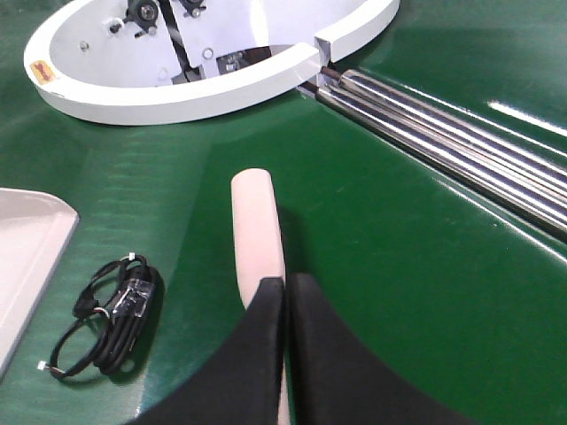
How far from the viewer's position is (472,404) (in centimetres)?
29.4

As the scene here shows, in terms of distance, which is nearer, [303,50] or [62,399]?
[62,399]

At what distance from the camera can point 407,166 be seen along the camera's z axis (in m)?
0.46

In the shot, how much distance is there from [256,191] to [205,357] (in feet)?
0.46

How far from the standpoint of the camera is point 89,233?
46.0 centimetres

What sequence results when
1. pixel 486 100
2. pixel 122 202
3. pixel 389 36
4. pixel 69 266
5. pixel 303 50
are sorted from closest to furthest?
1. pixel 69 266
2. pixel 122 202
3. pixel 486 100
4. pixel 303 50
5. pixel 389 36

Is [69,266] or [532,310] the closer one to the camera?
[532,310]

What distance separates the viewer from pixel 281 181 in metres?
0.47

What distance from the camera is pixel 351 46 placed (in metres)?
0.62

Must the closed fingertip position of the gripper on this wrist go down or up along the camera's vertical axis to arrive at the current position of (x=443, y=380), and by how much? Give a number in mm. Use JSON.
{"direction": "down", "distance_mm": 98}

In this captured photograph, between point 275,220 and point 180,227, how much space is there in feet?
0.43

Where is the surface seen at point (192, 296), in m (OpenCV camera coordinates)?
(-0.080, 0.087, 0.388)

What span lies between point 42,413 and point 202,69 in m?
0.89

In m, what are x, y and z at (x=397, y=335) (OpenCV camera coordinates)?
(0.087, 0.105, 0.335)

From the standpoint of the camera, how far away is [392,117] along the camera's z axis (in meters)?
0.53

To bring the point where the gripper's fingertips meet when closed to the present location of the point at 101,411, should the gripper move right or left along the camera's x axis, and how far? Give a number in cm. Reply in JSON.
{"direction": "left", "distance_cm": 13.6}

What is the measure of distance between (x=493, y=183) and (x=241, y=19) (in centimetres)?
78.6

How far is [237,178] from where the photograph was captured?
15.82 inches

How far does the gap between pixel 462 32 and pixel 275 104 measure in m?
0.30

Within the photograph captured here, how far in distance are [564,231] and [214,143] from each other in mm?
373

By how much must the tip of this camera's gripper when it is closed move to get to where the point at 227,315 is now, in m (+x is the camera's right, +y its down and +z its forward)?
(-0.047, 0.070, 0.249)

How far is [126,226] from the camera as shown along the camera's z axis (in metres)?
0.46

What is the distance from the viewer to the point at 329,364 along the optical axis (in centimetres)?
7.5

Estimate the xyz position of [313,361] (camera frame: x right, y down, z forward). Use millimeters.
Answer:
(5, 29, 76)

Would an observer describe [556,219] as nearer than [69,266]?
Yes

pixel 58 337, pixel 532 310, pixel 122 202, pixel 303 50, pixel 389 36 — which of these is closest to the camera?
pixel 532 310

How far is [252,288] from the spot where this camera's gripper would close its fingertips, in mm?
201
